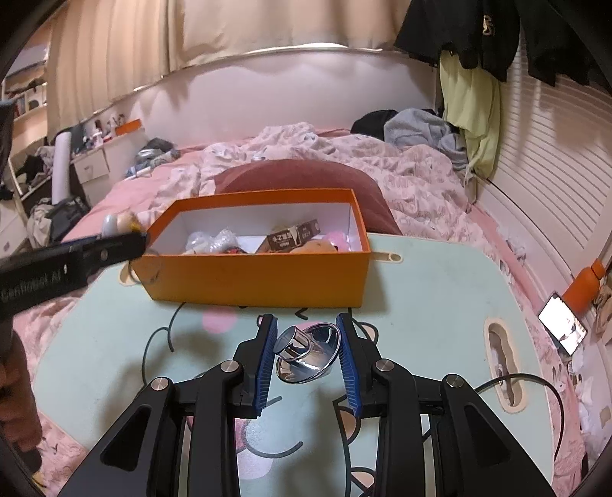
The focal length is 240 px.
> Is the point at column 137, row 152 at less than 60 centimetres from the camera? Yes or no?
no
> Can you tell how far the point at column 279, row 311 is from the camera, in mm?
approximately 217 millimetres
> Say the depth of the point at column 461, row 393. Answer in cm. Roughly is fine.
approximately 6 centimetres
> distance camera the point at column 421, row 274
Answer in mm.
approximately 248 millimetres
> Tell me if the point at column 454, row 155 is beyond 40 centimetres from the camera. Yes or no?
yes
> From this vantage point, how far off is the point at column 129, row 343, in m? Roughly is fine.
approximately 0.18 metres
